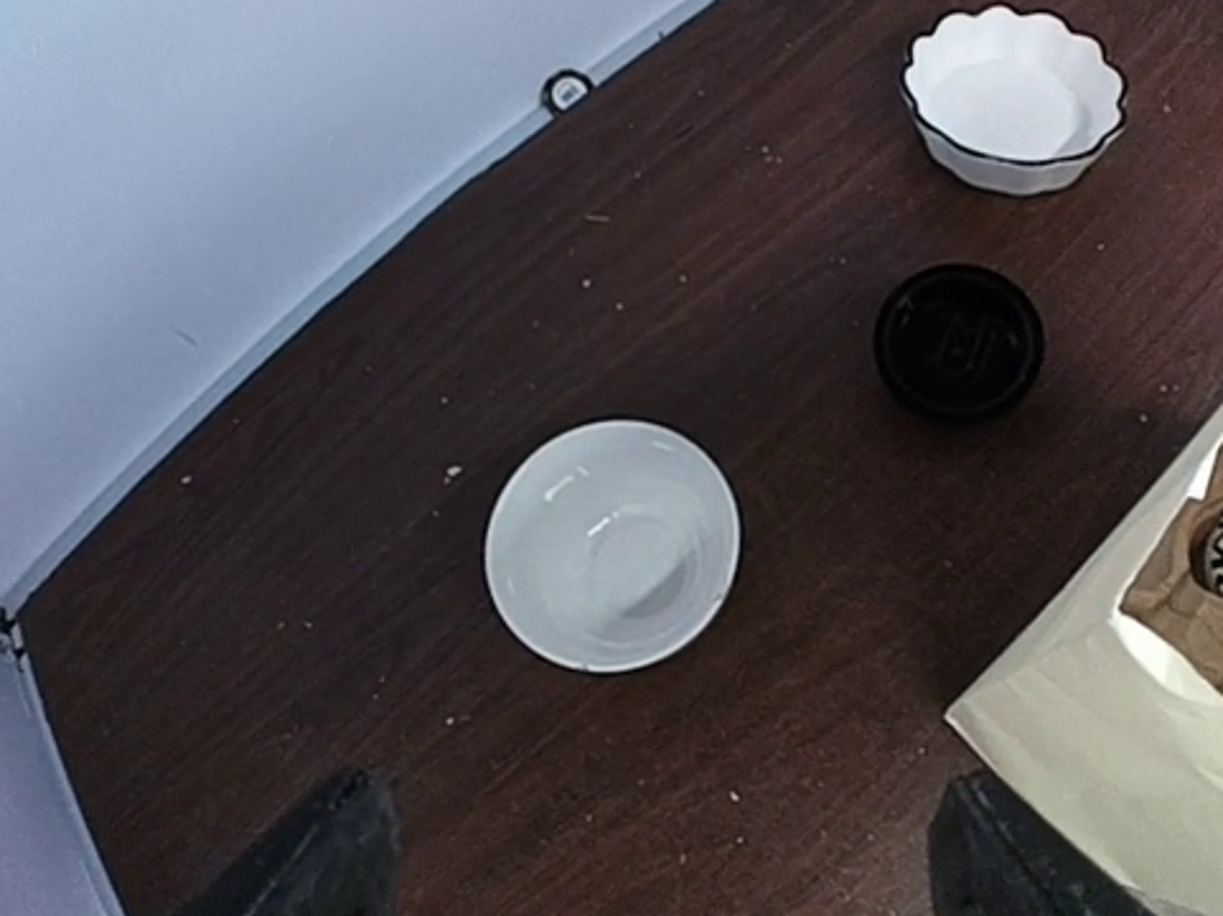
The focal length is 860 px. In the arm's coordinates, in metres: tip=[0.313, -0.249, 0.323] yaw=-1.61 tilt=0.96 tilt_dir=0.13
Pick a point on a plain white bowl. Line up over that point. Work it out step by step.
Plain white bowl: at (614, 533)
Going straight down, the gripper lands at: (820, 817)
Offset right in the picture ~ -0.093 m
Offset up in the picture ~ 0.140 m
Picture right, in the arm's axes = (cos(yaw), sin(yaw)) = (cos(-1.61), sin(-1.61)) = (-0.039, -0.999)
Picture up, in the arm's axes = (-sin(yaw), cos(yaw)) = (0.999, -0.039)
Move = offset right * picture right + offset up * picture up = -0.093 * (-0.039, -0.999) + 0.140 * (0.999, -0.039) = (0.143, 0.087) m
New position = tip + move = (0.313, -0.249) + (0.143, 0.087) = (0.456, -0.162) m
Distance to move = sqrt(0.143**2 + 0.087**2) = 0.167 m
Already lined up (within 0.02 m)? 0.167 >= 0.02, so no
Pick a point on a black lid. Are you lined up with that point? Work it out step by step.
Black lid: at (957, 329)
Going straight down, the gripper lands at: (820, 817)
Offset right in the picture ~ 0.091 m
Offset up in the picture ~ 0.240 m
Picture right, in the arm's axes = (cos(yaw), sin(yaw)) = (cos(-1.61), sin(-1.61)) = (-0.039, -0.999)
Picture up, in the arm's axes = (-sin(yaw), cos(yaw)) = (0.999, -0.039)
Move = offset right * picture right + offset up * picture up = 0.091 * (-0.039, -0.999) + 0.240 * (0.999, -0.039) = (0.236, -0.100) m
New position = tip + move = (0.313, -0.249) + (0.236, -0.100) = (0.549, -0.349) m
Distance to move = sqrt(0.236**2 + (-0.100)**2) = 0.256 m
Lined up (within 0.02 m)? 0.256 >= 0.02, so no
